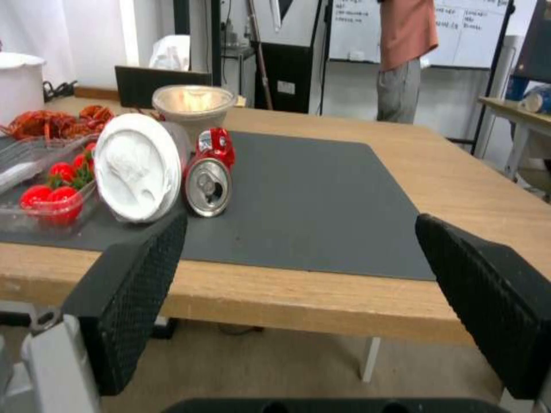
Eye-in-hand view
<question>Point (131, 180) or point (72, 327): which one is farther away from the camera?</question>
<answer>point (131, 180)</answer>
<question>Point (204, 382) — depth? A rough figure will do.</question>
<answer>about 1002 millimeters</answer>
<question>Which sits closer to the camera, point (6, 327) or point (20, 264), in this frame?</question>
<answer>point (20, 264)</answer>
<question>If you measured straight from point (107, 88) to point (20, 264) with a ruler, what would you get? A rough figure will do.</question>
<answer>about 642 millimeters</answer>
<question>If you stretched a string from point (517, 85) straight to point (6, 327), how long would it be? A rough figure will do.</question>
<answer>about 2241 millimeters</answer>
